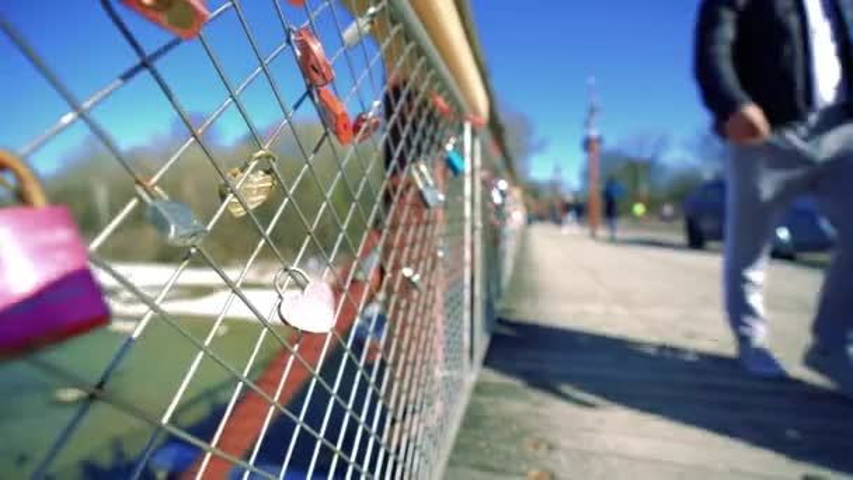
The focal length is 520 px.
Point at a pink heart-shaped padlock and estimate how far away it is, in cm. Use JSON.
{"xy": [309, 309], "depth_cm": 48.7}
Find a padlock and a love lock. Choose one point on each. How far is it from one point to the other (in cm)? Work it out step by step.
Padlock: pixel (171, 218), depth ≈ 37.1 cm
Love lock: pixel (251, 184), depth ≈ 47.1 cm
Offset across the image ≈ 4.2 cm
Depth offset = 47.1 − 37.1 = 10.0 cm
Distance = √(offset across the image² + depth offset²) = √(4.2² + 10.0²) = 10.8 cm
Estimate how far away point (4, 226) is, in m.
0.253
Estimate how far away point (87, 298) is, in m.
0.273
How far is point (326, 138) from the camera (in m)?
0.574
